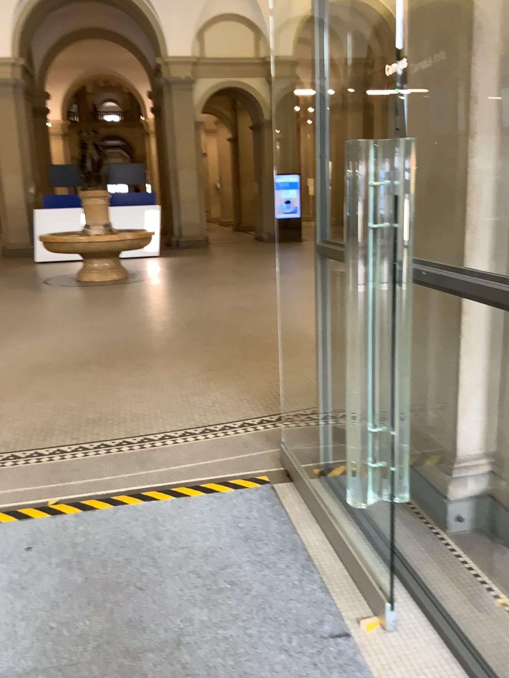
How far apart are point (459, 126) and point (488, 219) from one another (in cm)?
38

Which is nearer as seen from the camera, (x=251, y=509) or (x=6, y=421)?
(x=251, y=509)

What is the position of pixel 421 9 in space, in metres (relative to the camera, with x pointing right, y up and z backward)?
(0.69, 1.36, -2.57)

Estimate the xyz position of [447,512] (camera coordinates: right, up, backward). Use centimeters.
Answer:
(81, -72, -262)

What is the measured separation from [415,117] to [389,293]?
1.09 metres

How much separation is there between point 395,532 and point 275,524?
0.50m

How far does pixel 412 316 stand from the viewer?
2701mm

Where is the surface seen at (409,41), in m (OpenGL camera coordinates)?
(0.67, 1.28, -2.68)

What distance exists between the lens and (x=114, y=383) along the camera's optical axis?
15.5ft

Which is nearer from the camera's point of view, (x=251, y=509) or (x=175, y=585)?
(x=175, y=585)

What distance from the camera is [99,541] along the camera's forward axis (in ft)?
8.57

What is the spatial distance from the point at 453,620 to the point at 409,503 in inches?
28.5

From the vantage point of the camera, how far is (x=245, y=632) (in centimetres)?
204

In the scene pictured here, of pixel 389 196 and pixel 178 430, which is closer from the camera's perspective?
pixel 389 196

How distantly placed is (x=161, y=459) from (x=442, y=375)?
1.57 metres

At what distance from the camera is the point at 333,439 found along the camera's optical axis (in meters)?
3.44

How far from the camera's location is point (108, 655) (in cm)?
196

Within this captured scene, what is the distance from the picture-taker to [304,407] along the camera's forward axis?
4.04 m

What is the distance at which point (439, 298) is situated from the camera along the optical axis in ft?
8.69

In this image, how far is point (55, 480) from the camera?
10.5ft

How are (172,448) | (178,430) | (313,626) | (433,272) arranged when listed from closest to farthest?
(433,272) < (313,626) < (172,448) < (178,430)

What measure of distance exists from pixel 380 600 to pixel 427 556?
419 mm

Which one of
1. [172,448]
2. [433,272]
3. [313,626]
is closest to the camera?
[433,272]
